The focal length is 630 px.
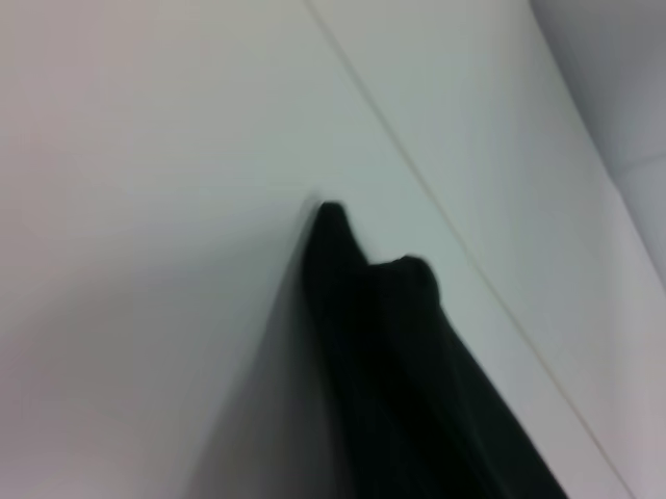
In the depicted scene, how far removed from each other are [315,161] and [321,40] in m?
0.08

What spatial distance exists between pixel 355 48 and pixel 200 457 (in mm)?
253

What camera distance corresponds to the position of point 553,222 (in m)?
0.62

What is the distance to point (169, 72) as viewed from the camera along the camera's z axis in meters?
0.23

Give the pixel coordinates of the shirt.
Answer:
(395, 353)

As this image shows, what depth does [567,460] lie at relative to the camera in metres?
0.46

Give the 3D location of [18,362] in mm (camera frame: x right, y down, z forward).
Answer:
(-76, 27, 158)

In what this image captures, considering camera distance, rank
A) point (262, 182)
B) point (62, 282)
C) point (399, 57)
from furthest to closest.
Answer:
1. point (399, 57)
2. point (262, 182)
3. point (62, 282)

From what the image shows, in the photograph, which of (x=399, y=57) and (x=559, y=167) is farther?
(x=559, y=167)

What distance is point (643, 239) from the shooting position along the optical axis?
1.06 meters

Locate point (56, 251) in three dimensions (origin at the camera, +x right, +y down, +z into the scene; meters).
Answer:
(-0.073, 0.000, 0.175)

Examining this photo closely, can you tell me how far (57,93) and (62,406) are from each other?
92mm

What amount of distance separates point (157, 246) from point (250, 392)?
60 mm

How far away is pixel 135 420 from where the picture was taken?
7.10 inches

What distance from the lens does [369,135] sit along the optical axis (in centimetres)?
35.2

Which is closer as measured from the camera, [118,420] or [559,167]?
[118,420]

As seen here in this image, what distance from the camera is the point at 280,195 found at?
0.876 feet

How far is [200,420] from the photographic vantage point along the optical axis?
0.654 ft
